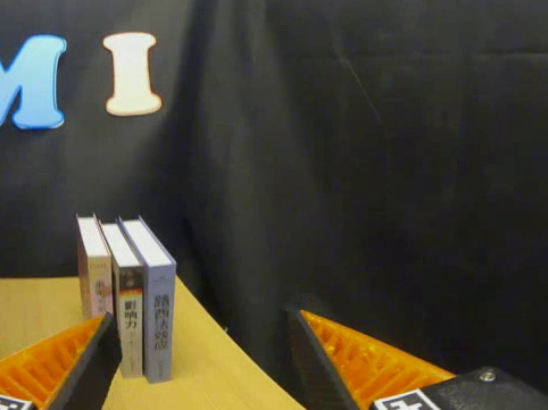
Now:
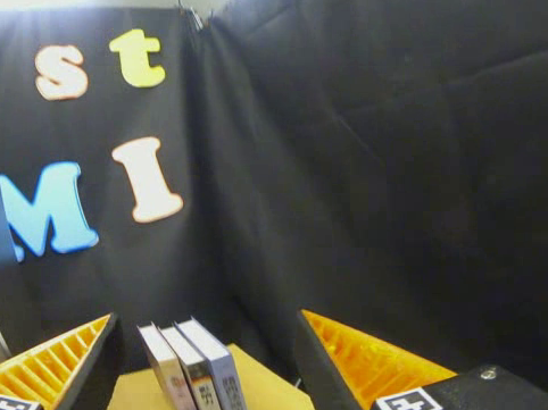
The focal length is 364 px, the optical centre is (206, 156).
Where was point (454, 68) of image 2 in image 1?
[481, 41]
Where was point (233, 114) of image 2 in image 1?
[238, 34]
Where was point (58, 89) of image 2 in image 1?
out of view
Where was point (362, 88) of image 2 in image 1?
[380, 35]
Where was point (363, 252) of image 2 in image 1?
[327, 199]
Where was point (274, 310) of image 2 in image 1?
[224, 239]
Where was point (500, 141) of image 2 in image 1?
[506, 123]
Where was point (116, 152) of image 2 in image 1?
[108, 40]
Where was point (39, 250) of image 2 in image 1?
out of view
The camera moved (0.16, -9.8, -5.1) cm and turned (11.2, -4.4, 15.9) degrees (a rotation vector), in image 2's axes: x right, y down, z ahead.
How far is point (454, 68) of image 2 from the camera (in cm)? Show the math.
Same point in image 1: (481, 41)
Lens distortion: too large to triangulate
Depth by eye ≈ 61.0 cm
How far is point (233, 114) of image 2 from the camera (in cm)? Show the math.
Same point in image 1: (238, 34)
Lens distortion: too large to triangulate
Depth by eye ≈ 137.3 cm
